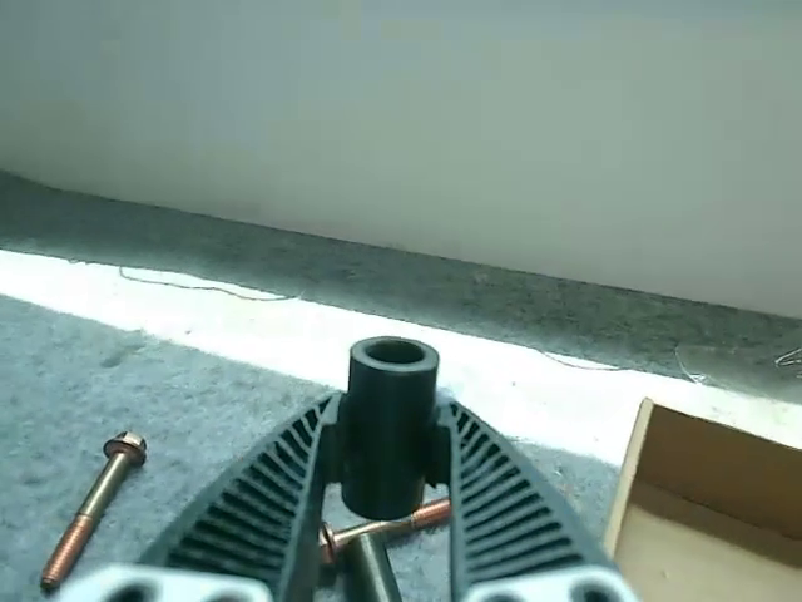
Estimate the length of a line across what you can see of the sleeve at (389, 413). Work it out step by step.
Physical size ~ 4.1 cm
Endpoints: (387, 336), (392, 519)
Size in pixels = sqrt((392 - 387)**2 + (519 - 336)**2) = 183 px
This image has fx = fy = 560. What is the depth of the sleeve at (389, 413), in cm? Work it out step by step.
Distance = focal length * physical size / size in pixels = 560 * 4.1 / 183 = 12.5 cm
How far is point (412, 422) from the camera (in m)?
0.120
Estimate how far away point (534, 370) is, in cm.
36.5
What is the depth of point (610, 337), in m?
0.400
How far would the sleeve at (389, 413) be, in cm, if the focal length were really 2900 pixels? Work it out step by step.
Distance = focal length * physical size / size in pixels = 2900 * 4.1 / 183 = 65.0 cm
